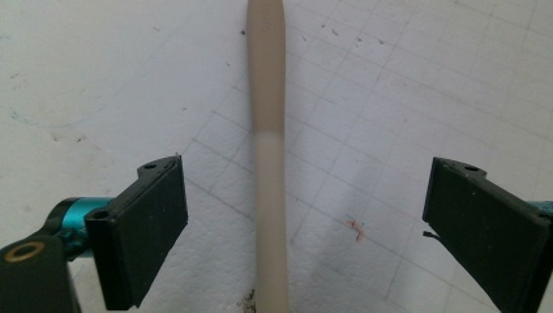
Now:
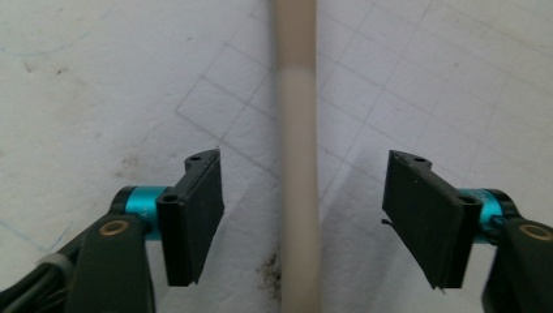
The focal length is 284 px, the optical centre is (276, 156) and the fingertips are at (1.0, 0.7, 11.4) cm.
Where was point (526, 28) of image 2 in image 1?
[461, 88]
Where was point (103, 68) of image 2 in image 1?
[114, 135]
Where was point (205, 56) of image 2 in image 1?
[196, 123]
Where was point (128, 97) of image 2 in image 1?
[133, 158]
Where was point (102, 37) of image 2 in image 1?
[114, 110]
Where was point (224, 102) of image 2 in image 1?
[212, 160]
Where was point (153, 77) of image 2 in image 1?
[154, 141]
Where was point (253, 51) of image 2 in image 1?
[236, 117]
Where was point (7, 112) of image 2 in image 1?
[35, 175]
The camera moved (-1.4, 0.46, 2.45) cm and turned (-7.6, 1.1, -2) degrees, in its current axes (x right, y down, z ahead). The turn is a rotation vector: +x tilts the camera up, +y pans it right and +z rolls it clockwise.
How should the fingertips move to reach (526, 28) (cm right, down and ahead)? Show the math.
Same point in image 1: (461, 88)
Lens distortion: small
Without the rotation = (461, 88) rotated by (7.6, -1.1, 2) degrees = (464, 54)
Shift in x = 464 - 526 = -62 px
Pixels from centre = 464 - 276 = 188 px
Depth = (focal length * move right - pixels from centre * move ahead) / shift = (284 * (-1.4) - 188 * 2.45) / (-62) = (-397.6 - 460.6) / (-62) = -858.2 / (-62) = 13.8 cm
Right of the camera = (x - centre x) * depth / focal length = (526 - 276) * 13.8 / 284 = 12.1 cm
Down from the camera = (y - centre y) * depth / focal length = (28 - 156) * 13.8 / 284 = -6.2 cm
Offset = (right, down, depth) - fingertips = (12.1, -6.2, 13.8) - (1.0, 0.7, 11.4) = (11.1, -6.9, 2.4) cm
Between the fingers? no
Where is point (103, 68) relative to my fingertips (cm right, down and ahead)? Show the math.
Same point in image 1: (114, 135)
Lens distortion: small
Without the rotation = (114, 135) rotated by (7.6, -1.1, 2) degrees = (105, 90)
Shift in y = 90 - 68 = 22 px
Pixels from centre = 90 - 156 = -66 px
Depth = (focal length * move down - pixels from centre * move ahead) / shift = (284 * 0.46 - (-66) * 2.45) / 22 = (130.64 - (-161.7)) / 22 = 292.34 / 22 = 13.3 cm
Right of the camera = (x - centre x) * depth / focal length = (103 - 276) * 13.3 / 284 = -8.1 cm
Down from the camera = (y - centre y) * depth / focal length = (68 - 156) * 13.3 / 284 = -4.1 cm
Offset = (right, down, depth) - fingertips = (-8.1, -4.1, 13.3) - (1.0, 0.7, 11.4) = (-9.1, -4.8, 1.9) cm
Between the fingers? no
